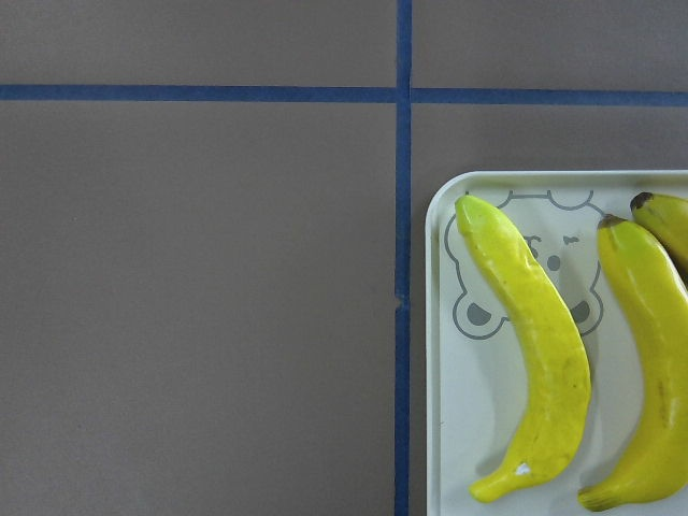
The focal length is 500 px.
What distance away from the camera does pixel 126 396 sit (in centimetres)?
33.0

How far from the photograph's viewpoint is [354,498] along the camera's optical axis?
1.111 feet

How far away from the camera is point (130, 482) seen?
333 mm

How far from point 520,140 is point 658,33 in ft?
0.382

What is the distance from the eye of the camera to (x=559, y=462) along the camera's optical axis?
31.8cm

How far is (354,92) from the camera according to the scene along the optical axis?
0.326 meters

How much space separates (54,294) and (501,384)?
0.992 ft

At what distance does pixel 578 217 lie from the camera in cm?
33.7

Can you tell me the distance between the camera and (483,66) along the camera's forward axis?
0.328 meters

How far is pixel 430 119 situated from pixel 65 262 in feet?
0.840

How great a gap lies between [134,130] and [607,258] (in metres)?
0.315

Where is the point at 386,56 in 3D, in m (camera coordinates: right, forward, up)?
(0.027, 0.325, 0.133)

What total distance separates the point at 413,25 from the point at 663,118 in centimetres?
18.0

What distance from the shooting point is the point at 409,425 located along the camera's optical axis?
33.8cm

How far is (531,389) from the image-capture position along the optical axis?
12.78 inches

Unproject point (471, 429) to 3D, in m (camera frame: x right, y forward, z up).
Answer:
(0.086, 0.338, -0.114)

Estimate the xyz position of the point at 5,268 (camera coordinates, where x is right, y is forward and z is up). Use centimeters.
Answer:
(-22.0, 32.3, -0.5)

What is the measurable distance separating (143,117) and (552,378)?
30.8cm
